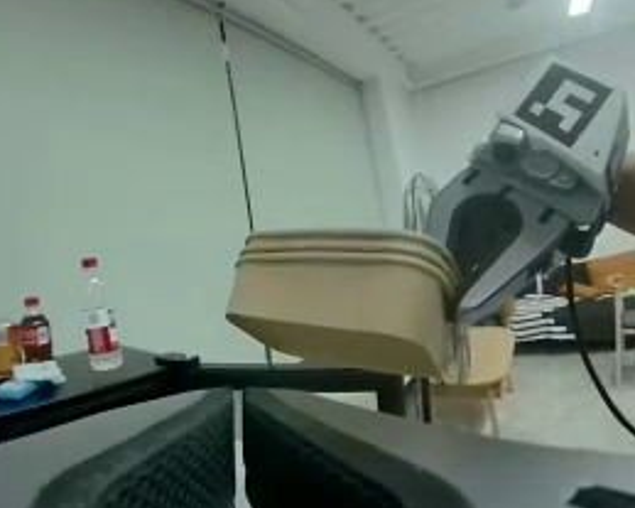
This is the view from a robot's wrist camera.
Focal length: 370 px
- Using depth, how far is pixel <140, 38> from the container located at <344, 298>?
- 162.4 cm
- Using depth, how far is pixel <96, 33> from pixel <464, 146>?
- 339.0 cm
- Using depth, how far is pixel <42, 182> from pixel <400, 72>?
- 353.8 cm
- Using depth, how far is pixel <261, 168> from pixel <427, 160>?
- 236.9 cm
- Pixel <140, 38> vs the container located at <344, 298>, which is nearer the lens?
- The container located at <344, 298>
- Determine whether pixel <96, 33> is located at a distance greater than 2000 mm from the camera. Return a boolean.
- False
